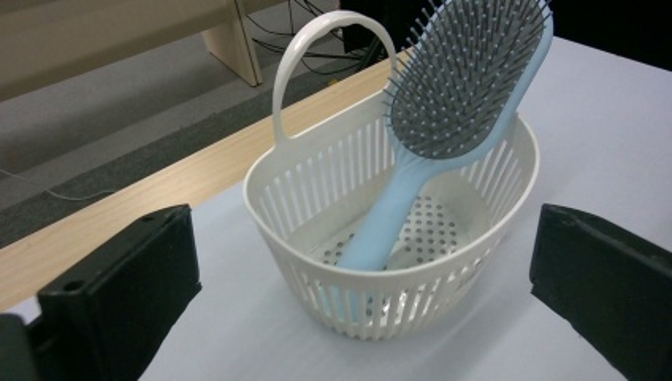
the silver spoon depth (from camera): No silver spoon in view.
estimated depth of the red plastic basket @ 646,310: Not in frame.
front-most of the surface at 542,286, the surface at 306,357: The surface at 542,286.
white slotted basket pixel: 317,197
